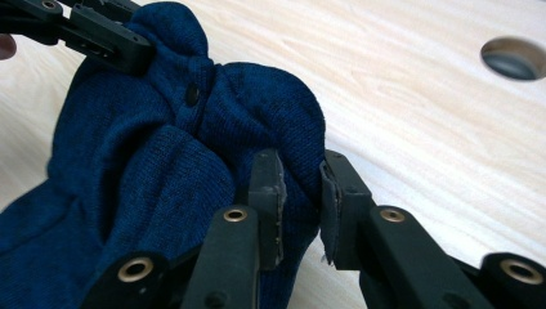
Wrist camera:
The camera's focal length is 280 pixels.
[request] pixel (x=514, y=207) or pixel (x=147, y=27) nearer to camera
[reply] pixel (x=147, y=27)
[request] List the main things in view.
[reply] Knitted fabric, black grippers, table with a round hole
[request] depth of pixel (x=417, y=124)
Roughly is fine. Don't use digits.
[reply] eight inches
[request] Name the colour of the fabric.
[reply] The fabric is dark blue.
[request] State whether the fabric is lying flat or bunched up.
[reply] Bunched up
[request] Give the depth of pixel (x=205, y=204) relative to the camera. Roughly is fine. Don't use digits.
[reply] four inches
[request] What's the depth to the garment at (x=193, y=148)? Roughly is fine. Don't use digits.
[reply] four inches
